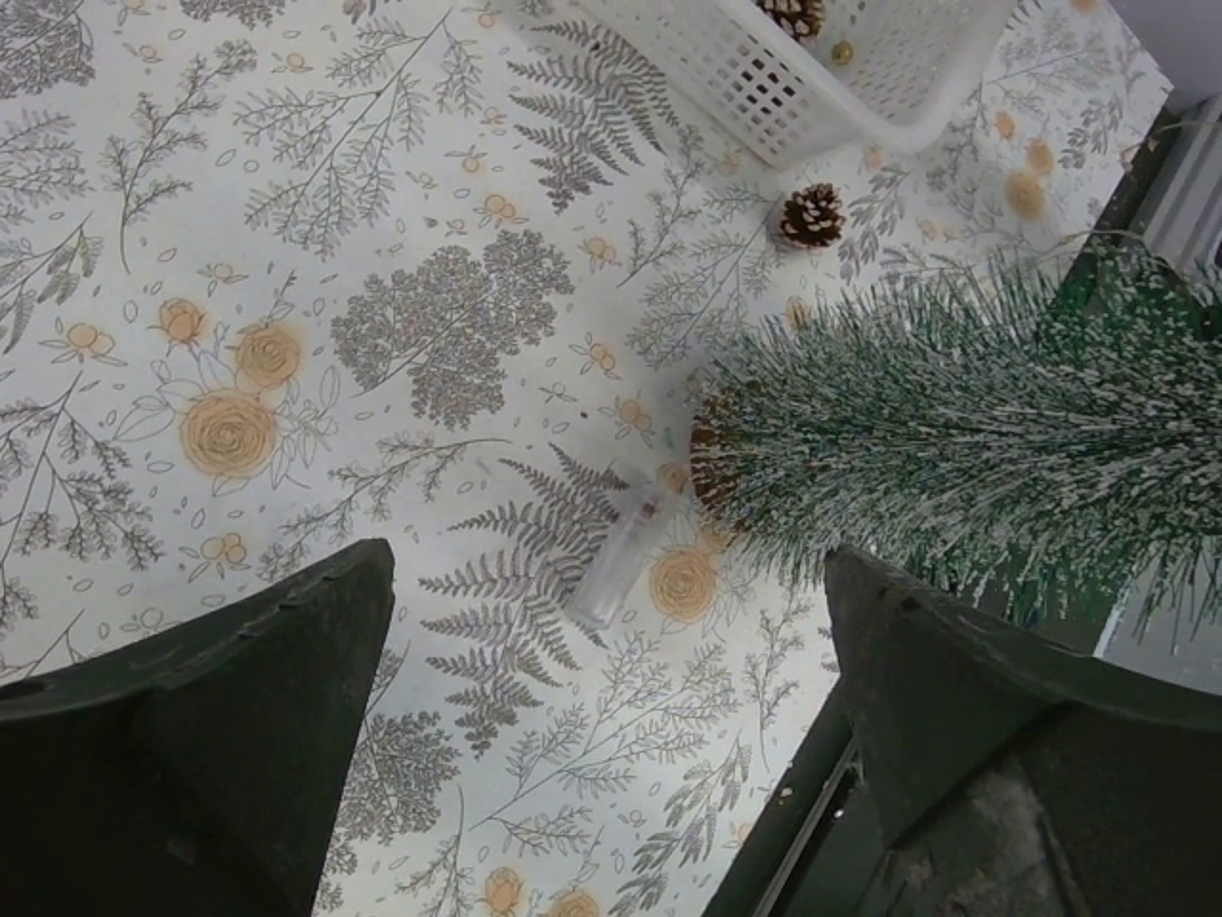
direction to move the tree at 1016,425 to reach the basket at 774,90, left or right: left
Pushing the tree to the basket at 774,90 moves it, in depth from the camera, farther
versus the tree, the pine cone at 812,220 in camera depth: farther
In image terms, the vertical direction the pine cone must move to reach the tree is down.
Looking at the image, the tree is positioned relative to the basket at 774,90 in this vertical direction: down.
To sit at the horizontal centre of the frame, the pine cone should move left.
